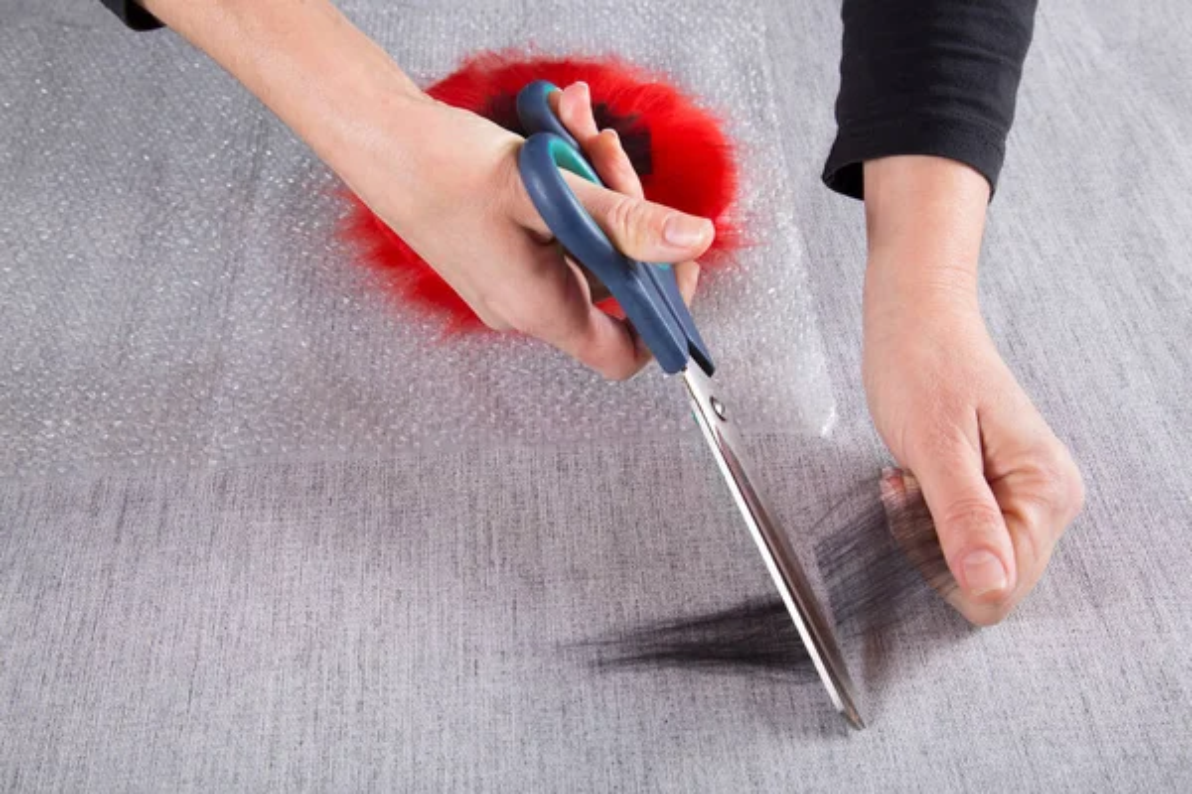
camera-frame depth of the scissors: 55.7 centimetres
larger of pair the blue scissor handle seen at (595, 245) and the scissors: the scissors
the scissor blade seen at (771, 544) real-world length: 13.2 centimetres
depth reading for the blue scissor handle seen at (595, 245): 54.0 centimetres
